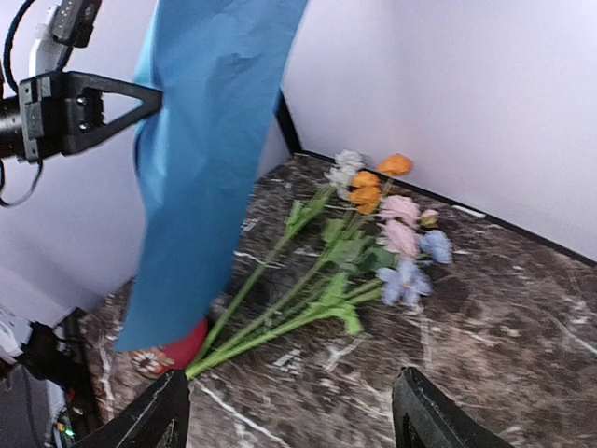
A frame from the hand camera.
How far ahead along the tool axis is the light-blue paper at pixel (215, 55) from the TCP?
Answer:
0.216 m along the approach axis.
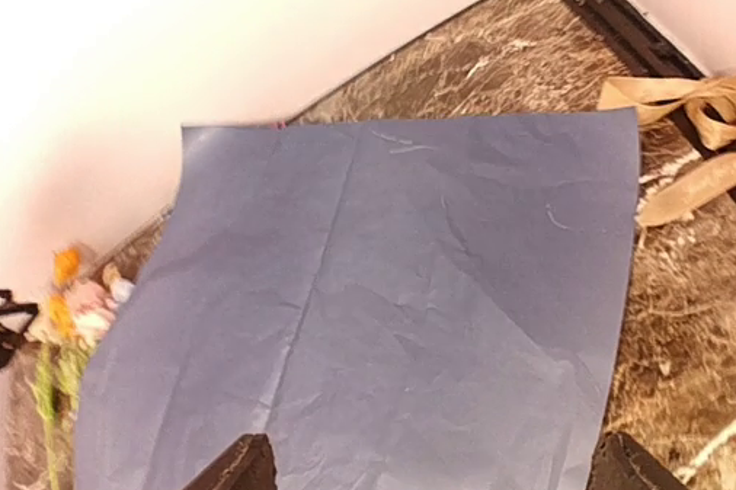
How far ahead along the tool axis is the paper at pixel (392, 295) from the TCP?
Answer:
0.263 m along the approach axis.
